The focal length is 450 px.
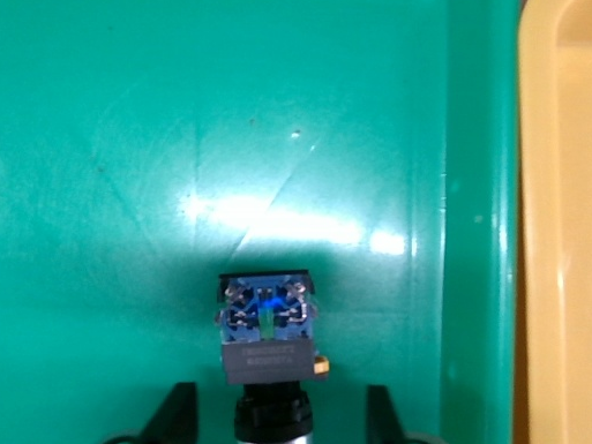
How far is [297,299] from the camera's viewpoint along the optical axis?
0.160 metres

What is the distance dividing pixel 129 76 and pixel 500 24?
0.150 metres

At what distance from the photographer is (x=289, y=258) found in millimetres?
188

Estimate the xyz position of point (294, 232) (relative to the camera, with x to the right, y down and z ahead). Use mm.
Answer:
(0, 5, 188)

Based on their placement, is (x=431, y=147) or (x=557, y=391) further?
(x=431, y=147)

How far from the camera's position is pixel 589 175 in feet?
0.632

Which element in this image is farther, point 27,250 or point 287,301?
point 27,250

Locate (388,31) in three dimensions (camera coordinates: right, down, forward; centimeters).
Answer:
(4.0, -8.3, 19.6)

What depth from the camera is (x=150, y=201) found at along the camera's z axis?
0.615 ft

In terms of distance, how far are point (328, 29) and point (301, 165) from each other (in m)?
0.060

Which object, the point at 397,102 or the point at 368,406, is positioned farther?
the point at 397,102

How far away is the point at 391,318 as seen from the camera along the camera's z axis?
0.612 feet

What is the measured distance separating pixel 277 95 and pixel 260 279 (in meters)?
0.081

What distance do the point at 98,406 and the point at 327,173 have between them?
13.5 cm

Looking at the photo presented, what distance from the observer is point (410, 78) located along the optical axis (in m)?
0.195

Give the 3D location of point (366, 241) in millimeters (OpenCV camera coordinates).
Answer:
(30, 8, 189)

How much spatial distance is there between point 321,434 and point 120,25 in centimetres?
19.1

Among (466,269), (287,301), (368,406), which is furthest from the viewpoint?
(466,269)

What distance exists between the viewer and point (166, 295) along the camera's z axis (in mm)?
185

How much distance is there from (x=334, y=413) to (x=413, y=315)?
0.053m

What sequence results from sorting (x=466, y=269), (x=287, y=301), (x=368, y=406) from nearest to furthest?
(x=368, y=406)
(x=287, y=301)
(x=466, y=269)

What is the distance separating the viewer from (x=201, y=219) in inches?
7.39

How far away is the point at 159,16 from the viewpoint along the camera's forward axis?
193 mm
